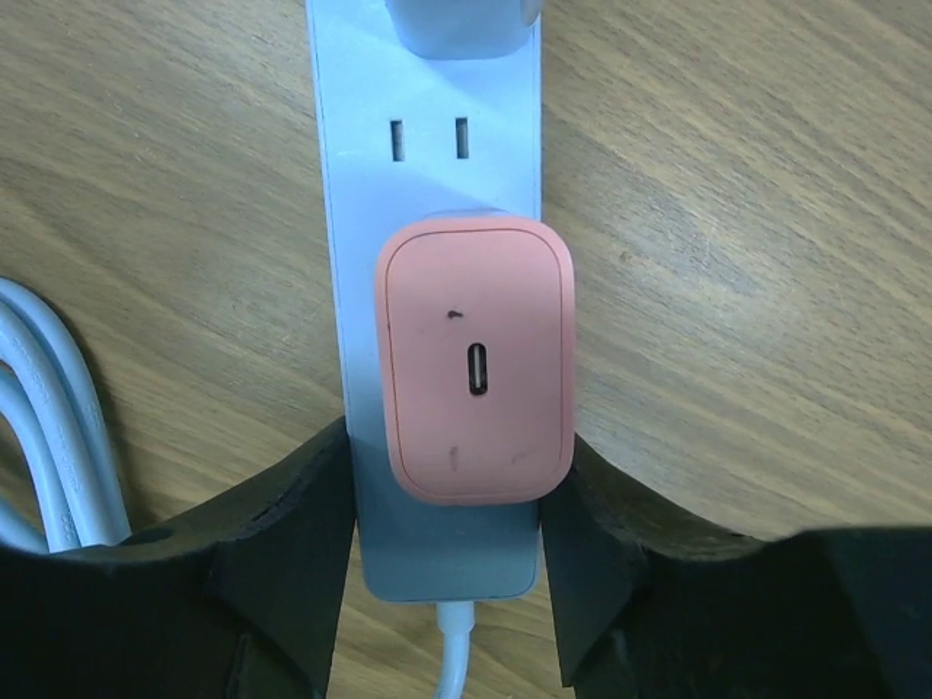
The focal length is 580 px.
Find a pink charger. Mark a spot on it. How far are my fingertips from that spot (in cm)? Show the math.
Where the fingertips would meet: at (448, 428), depth ~ 14.9 cm
Pink charger: at (474, 291), depth ~ 8.8 cm
Ahead = object depth - fingertip depth = 8.8 - 14.9 = -6.1 cm
Right of the fingertips ~ 0.6 cm
Down from the fingertips ~ -2.9 cm
Distance = sqrt(ahead**2 + right**2 + down**2) = sqrt((-6.1)**2 + 0.6**2 + (-2.9)**2) = 6.8 cm
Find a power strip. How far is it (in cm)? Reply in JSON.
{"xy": [425, 139], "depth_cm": 10.5}
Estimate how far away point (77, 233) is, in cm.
14.3
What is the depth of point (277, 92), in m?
0.133
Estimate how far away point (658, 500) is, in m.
0.090
